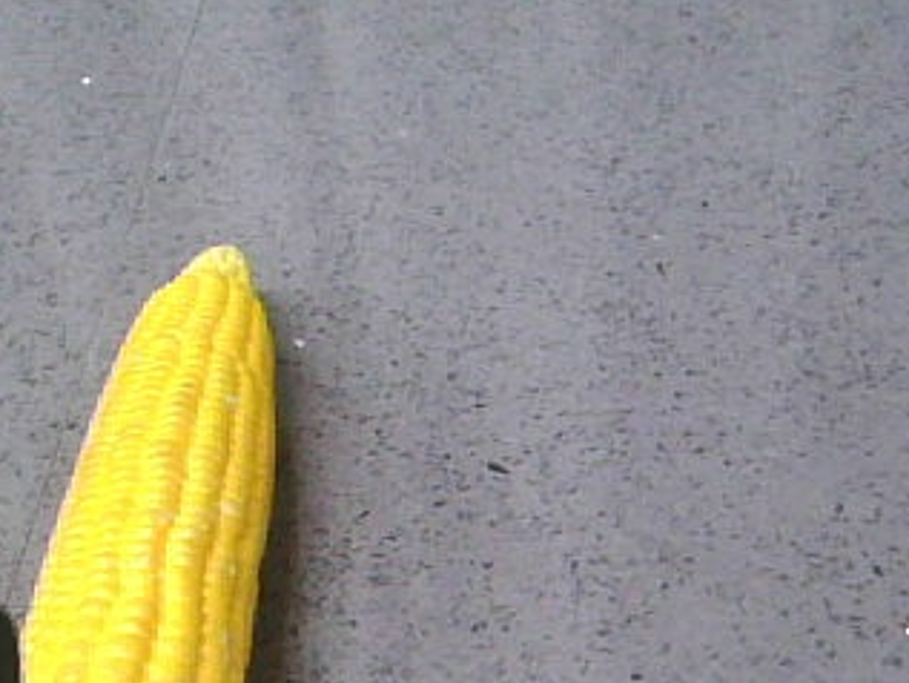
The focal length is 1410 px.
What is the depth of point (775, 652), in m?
0.328
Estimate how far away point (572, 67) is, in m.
0.542
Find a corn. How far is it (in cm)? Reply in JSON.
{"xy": [141, 606], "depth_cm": 28.7}
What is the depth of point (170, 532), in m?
0.305
